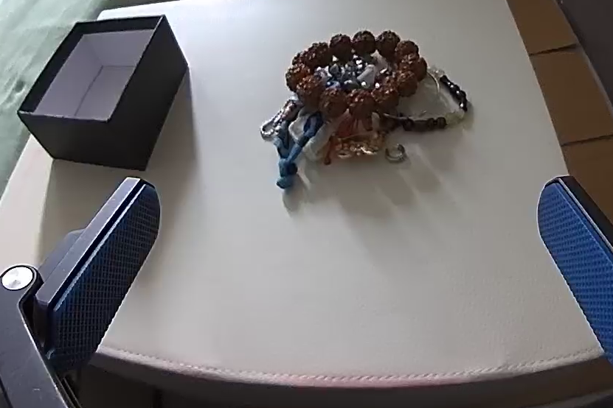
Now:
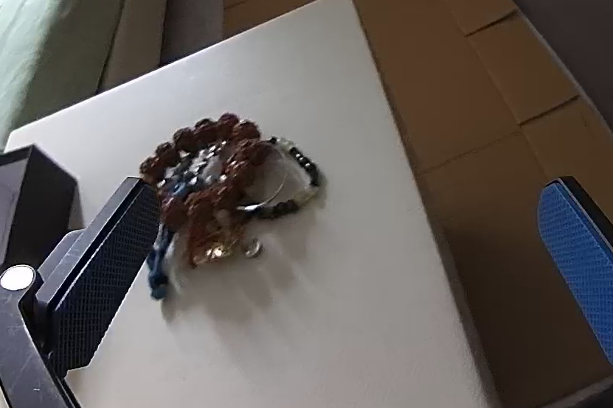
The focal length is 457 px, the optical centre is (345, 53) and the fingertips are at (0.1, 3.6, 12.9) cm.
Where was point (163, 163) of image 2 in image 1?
[317, 61]
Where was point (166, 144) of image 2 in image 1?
[322, 44]
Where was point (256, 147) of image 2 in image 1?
[421, 63]
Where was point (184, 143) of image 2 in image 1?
[339, 49]
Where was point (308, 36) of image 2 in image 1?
out of view
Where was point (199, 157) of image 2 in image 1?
[352, 63]
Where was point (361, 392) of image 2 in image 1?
[496, 294]
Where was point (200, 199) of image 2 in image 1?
[364, 96]
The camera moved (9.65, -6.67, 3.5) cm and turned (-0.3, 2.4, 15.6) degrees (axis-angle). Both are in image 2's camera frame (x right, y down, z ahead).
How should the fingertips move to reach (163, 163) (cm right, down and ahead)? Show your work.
In image 1: (317, 61)
Lens distortion: too large to triangulate
Depth by eye: about 29.4 cm
Right of the camera: about -12.7 cm
Down from the camera: about 7.8 cm
Offset = (right, down, depth) - fingertips = (-12.7, 7.8, 29.4) - (0.1, 3.6, 12.9) = (-12.8, 4.2, 16.5) cm
Between the fingers? no
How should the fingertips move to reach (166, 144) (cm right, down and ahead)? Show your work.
In image 1: (322, 44)
Lens distortion: too large to triangulate
Depth by eye: about 30.2 cm
Right of the camera: about -12.7 cm
Down from the camera: about 6.5 cm
Offset = (right, down, depth) - fingertips = (-12.7, 6.5, 30.2) - (0.1, 3.6, 12.9) = (-12.8, 2.9, 17.3) cm
Between the fingers? no
